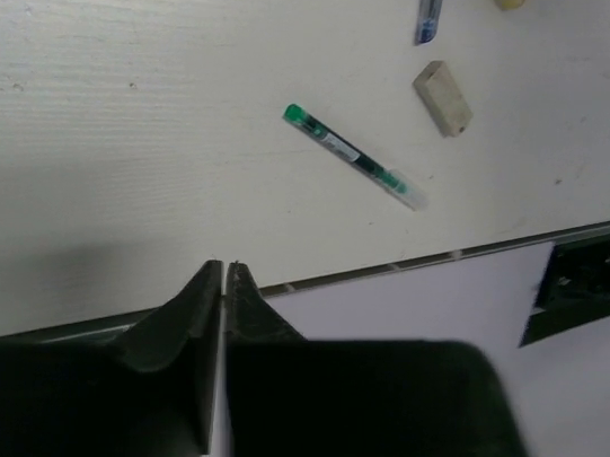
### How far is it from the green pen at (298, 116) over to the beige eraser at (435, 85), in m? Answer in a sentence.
The distance of the green pen at (298, 116) from the beige eraser at (435, 85) is about 0.103 m.

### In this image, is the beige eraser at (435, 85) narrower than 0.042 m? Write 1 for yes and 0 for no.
1

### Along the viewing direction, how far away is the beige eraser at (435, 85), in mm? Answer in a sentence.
The camera sees the beige eraser at (435, 85) at a depth of 292 mm.

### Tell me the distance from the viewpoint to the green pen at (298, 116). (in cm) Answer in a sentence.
The green pen at (298, 116) lies at roughly 26.5 cm from the camera.

